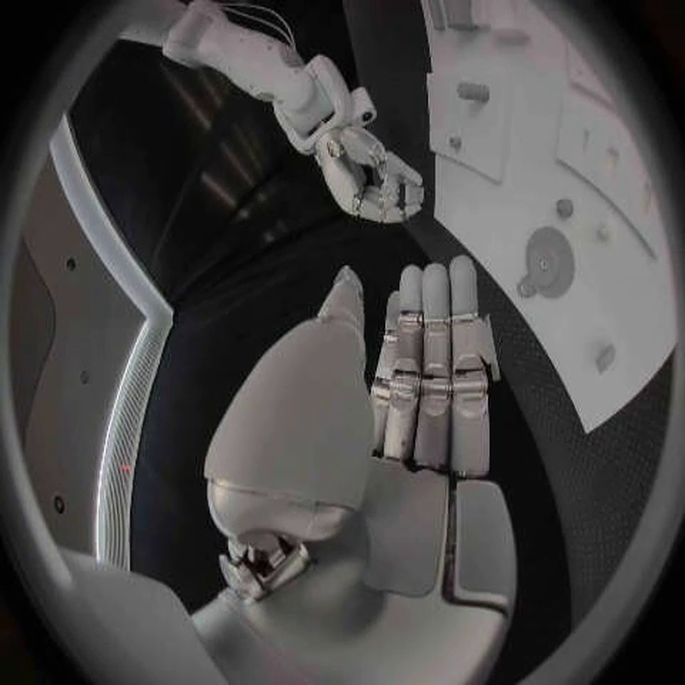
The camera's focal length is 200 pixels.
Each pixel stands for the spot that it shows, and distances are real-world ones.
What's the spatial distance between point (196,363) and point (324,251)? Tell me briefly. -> 1034 mm or so.
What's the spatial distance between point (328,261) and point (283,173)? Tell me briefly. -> 630 mm or so.
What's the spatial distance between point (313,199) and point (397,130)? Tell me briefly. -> 1117 mm or so.
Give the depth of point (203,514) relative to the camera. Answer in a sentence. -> It's roughly 592 mm from the lens.
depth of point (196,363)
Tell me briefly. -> Roughly 1022 mm.
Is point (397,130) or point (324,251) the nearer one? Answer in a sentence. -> Point (397,130) is closest.
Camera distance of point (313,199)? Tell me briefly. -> Somewhere near 1290 mm.
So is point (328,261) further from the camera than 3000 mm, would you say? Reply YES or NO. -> NO
